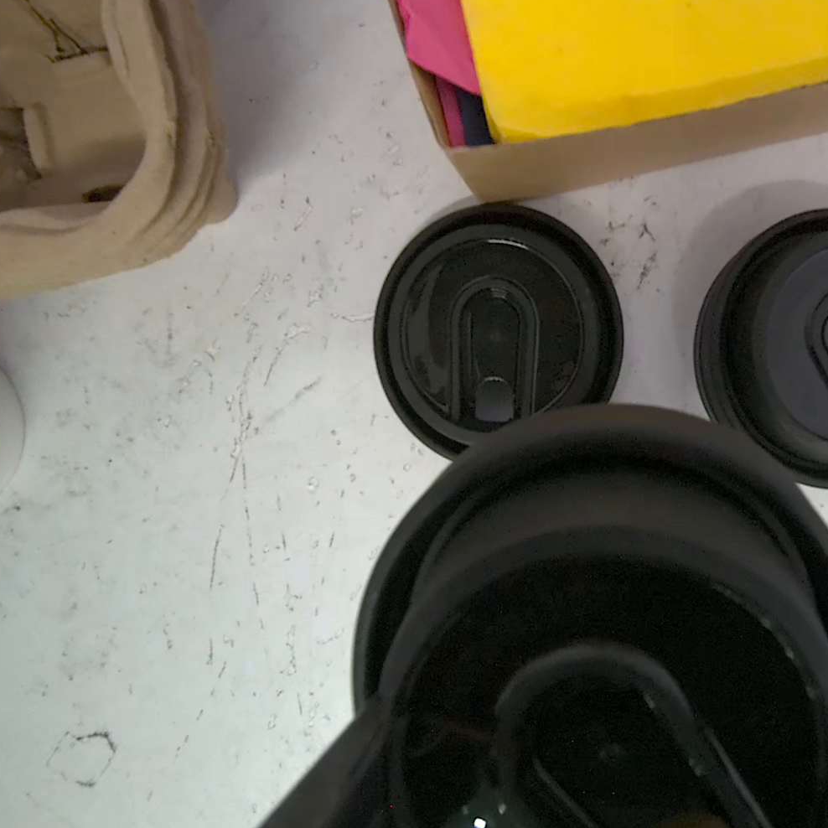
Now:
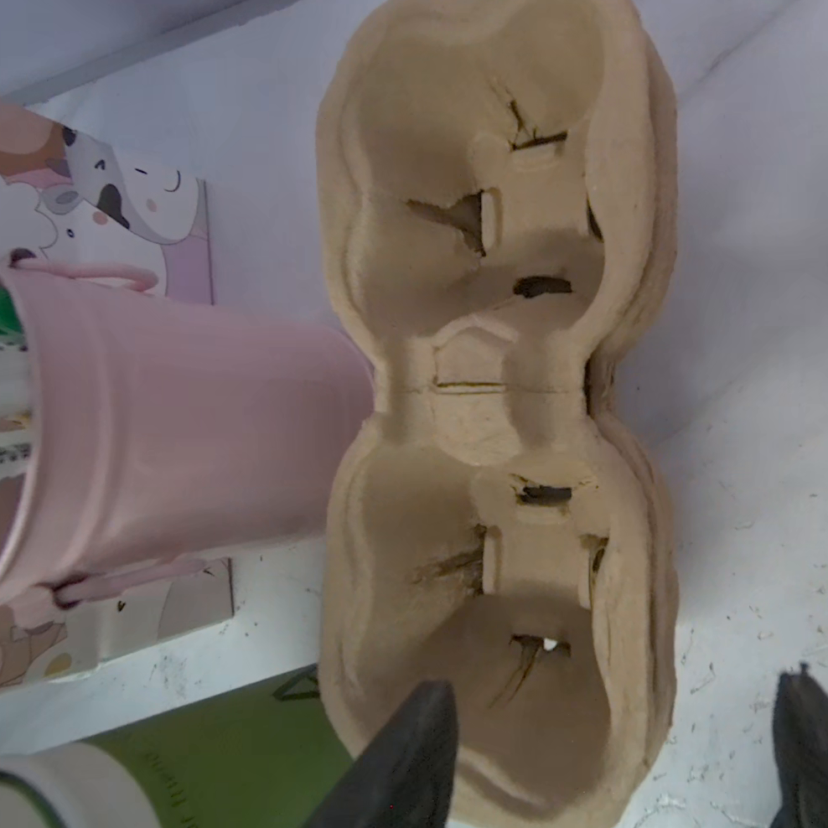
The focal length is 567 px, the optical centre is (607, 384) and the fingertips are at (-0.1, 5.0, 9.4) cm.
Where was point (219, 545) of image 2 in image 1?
out of view
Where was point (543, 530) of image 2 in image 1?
[90, 83]
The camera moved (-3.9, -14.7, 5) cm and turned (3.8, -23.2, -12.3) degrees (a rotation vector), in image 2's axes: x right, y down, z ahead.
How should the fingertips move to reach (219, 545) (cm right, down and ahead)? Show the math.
Match in image 1: out of view, so can't triangulate
Depth: about 18.8 cm
Right of the camera: about -12.9 cm
Down from the camera: about 5.0 cm
From the fingertips = (right, down, depth) - fingertips = (-12.9, 5.0, 18.8) - (-0.1, 5.0, 9.4) = (-12.8, 0.0, 9.4) cm
Between the fingers? no
